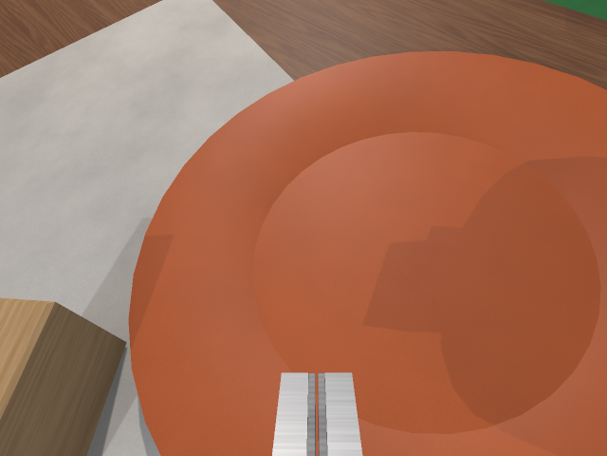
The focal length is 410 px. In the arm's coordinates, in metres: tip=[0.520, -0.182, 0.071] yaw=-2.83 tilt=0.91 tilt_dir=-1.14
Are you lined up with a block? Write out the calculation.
Block: pixel (52, 378)
Going straight down, the gripper lands at: (333, 424)
Offset right in the picture ≈ -0.095 m
Offset up in the picture ≈ 0.012 m
Picture right, in the arm's axes = (cos(yaw), sin(yaw)) = (cos(-2.83), sin(-2.83)) = (-0.952, -0.307)
Picture up, in the arm's axes = (-sin(yaw), cos(yaw)) = (0.307, -0.952)
Move = offset right × picture right + offset up × picture up = -0.095 × (-0.952, -0.307) + 0.012 × (0.307, -0.952) = (0.094, 0.018) m
Target = tip + move = (0.520, -0.182) + (0.094, 0.018) = (0.614, -0.164) m
Length of the move = √(0.094² + 0.018²) = 0.096 m
Lined up (within 0.02 m)? 0.096 ≥ 0.02, so no
